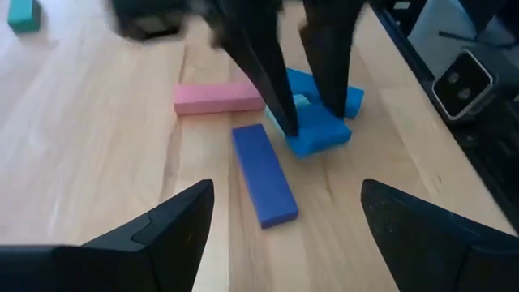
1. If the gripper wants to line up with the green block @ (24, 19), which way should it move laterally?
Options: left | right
left
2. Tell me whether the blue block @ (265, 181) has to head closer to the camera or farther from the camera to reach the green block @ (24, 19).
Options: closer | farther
farther
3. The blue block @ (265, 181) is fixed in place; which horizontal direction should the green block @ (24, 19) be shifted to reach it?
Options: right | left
right
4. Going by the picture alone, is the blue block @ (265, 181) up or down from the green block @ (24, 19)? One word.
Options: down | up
down
